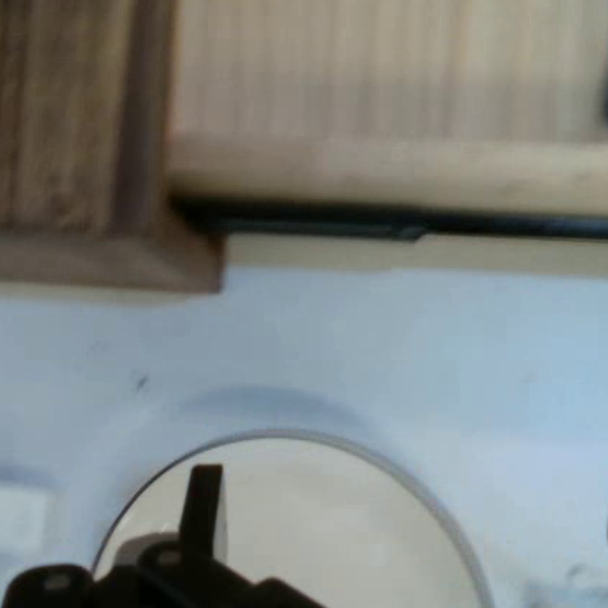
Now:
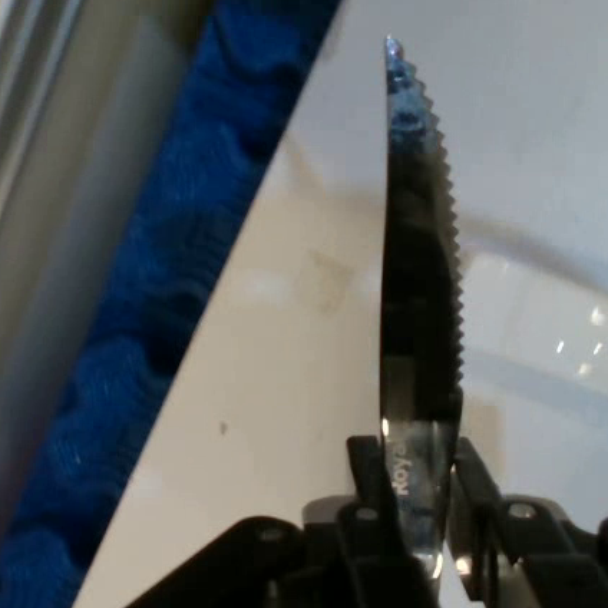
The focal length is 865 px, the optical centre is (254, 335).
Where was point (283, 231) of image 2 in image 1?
out of view
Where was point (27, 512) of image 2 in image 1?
out of view
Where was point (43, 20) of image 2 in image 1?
out of view
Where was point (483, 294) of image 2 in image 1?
out of view
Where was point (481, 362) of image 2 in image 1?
out of view
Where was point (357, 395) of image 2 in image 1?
out of view
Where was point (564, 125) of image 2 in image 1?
out of view
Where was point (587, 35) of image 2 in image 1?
out of view
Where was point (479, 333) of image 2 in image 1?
out of view
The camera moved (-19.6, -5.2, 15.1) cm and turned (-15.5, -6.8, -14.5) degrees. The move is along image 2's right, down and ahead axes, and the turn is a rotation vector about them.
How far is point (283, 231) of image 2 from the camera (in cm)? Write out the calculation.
Match in image 1: out of view, so can't triangulate
Depth by eye ≈ 32.8 cm
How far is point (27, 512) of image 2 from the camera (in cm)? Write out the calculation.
Match in image 1: out of view, so can't triangulate
Depth by eye ≈ 62.4 cm
